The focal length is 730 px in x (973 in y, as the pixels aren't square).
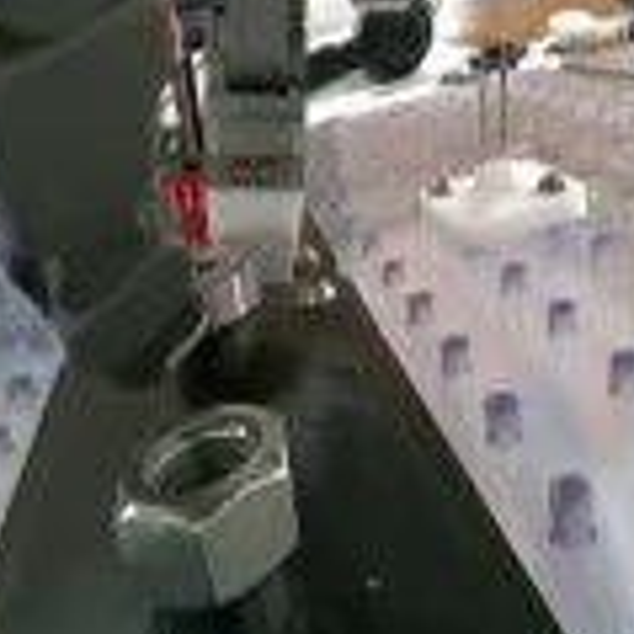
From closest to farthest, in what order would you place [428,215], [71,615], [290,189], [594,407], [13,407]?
[71,615], [594,407], [290,189], [13,407], [428,215]

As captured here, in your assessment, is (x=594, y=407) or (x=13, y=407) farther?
(x=13, y=407)

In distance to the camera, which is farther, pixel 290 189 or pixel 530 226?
pixel 530 226

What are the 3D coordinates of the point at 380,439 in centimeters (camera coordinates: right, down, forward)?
(1.0, 1.4, 11.5)

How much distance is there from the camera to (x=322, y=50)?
3.482 ft

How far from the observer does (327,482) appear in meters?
0.108

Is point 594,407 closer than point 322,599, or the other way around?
point 322,599

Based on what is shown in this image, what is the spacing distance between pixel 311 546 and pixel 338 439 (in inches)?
0.86

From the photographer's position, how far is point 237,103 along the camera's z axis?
0.451 ft

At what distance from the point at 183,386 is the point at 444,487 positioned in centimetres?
6.2

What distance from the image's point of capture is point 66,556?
107mm

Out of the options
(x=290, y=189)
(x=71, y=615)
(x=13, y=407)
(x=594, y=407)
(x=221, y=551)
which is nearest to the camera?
(x=221, y=551)

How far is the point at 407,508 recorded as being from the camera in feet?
0.325

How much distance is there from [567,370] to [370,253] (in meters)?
0.088

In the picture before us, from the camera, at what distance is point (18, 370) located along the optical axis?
0.201m

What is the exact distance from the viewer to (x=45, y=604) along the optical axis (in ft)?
0.326

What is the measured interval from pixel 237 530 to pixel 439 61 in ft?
3.393

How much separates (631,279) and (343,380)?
2.85 inches

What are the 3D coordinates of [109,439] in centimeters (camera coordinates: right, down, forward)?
(-3.7, 1.6, 13.4)

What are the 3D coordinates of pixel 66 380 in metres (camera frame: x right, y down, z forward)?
(-0.053, 0.010, 0.161)

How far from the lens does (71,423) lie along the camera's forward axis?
0.467 ft

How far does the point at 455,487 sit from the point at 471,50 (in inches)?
42.05

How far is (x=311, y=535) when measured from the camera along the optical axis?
99 millimetres
